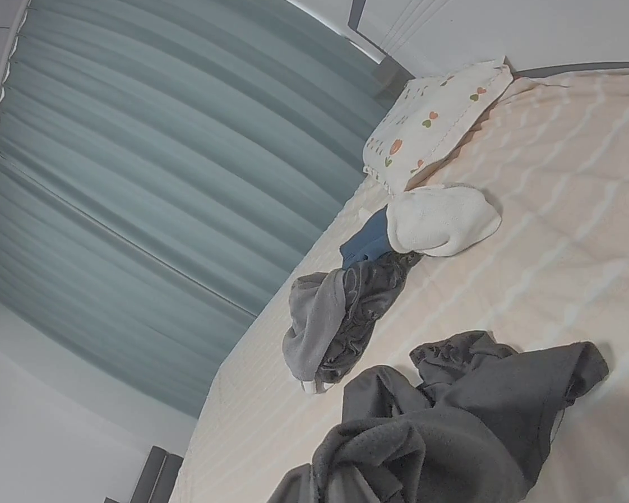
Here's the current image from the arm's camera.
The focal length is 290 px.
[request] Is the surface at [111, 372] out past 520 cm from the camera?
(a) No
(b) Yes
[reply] (a) No
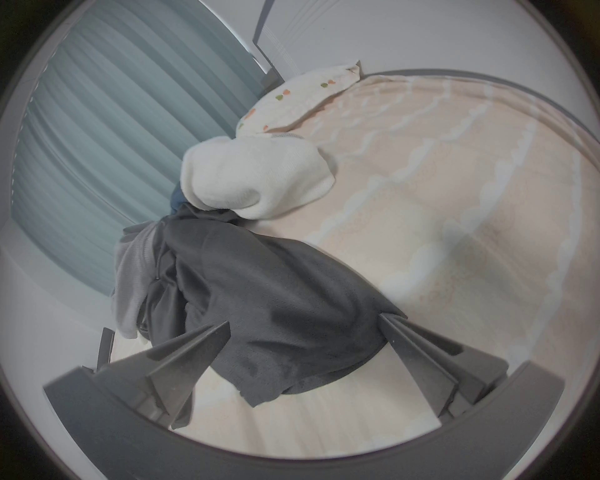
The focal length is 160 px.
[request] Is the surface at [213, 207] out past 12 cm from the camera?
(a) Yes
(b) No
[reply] (a) Yes
